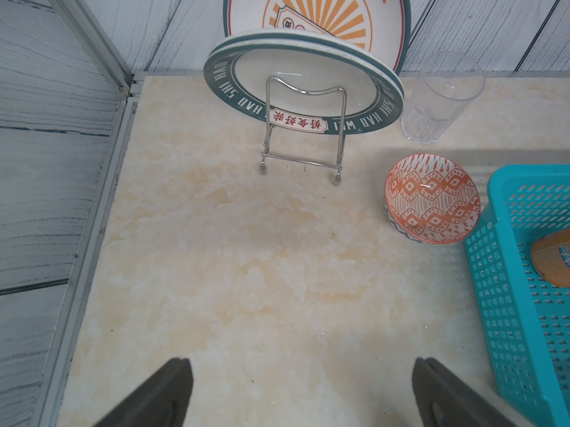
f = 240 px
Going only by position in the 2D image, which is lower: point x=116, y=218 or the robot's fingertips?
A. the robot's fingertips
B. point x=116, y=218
A.
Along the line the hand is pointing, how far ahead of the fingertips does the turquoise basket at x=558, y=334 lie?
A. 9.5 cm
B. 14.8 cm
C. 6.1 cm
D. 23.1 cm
B.
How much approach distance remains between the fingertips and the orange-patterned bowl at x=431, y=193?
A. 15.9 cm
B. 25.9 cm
B.
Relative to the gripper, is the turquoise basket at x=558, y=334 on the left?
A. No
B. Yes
A.
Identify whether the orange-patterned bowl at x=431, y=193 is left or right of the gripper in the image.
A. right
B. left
A.
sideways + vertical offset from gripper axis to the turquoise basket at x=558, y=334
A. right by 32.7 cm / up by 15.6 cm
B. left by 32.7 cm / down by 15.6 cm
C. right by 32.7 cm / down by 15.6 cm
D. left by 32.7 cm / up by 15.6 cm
C.
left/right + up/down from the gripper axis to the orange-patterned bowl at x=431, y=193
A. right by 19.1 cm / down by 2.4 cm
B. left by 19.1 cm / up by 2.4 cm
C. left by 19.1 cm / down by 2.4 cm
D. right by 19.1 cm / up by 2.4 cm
A.
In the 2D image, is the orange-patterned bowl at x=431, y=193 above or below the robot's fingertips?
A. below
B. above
B.
